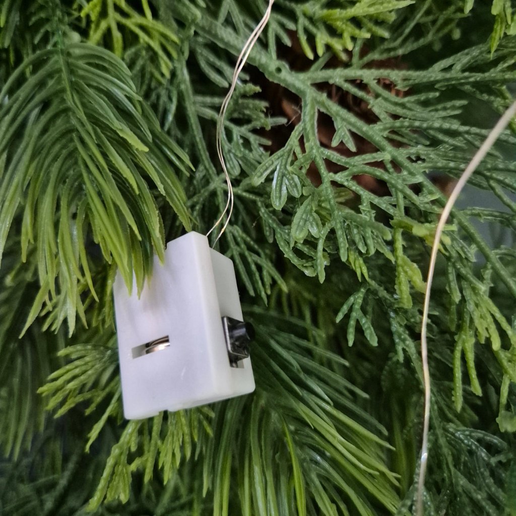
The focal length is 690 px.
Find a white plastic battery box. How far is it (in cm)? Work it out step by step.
Location: (181, 332)
Edge pixels: (169, 409), (198, 233)
Size in the image = sqrt((198 - 169)^2 + (409 - 233)^2) = 178 px
Actual size: about 2.5 cm
Depth = focal length * actual size / size in the image = 690 * 2.5 / 178 = 9.7 cm
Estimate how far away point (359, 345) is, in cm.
12.4
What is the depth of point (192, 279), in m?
0.095
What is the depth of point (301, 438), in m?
0.109
